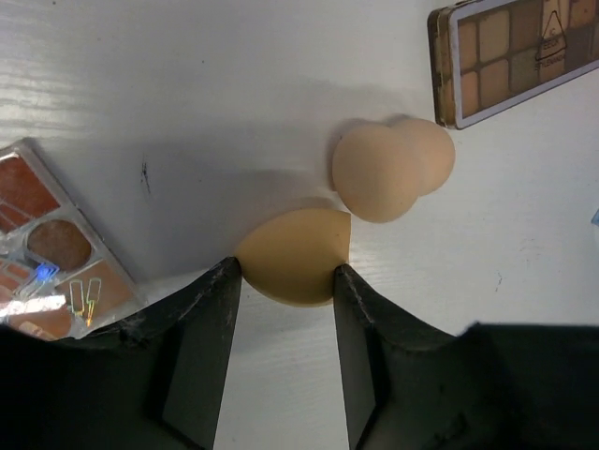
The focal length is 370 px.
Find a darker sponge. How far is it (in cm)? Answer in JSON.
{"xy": [295, 248], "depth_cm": 14.2}
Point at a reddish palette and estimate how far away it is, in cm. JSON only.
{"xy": [47, 244], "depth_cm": 12.1}
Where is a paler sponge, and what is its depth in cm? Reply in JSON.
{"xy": [388, 169], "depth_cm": 13.5}
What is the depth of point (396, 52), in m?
0.156
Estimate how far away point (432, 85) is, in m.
0.170
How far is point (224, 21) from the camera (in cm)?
12.4
